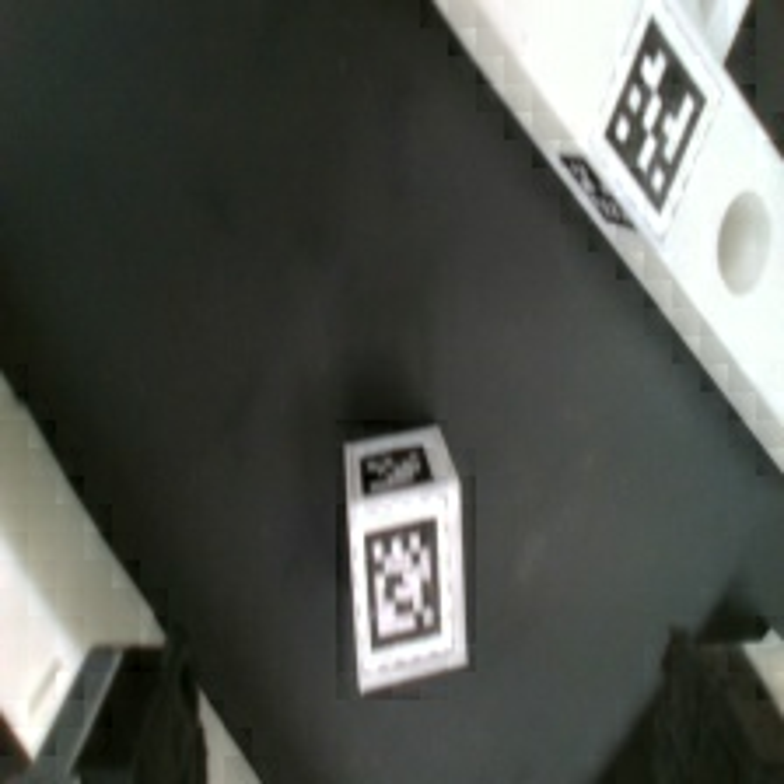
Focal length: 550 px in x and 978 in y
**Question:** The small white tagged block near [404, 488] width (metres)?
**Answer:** About 0.029 m

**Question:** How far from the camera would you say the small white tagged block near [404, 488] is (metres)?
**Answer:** About 0.150 m

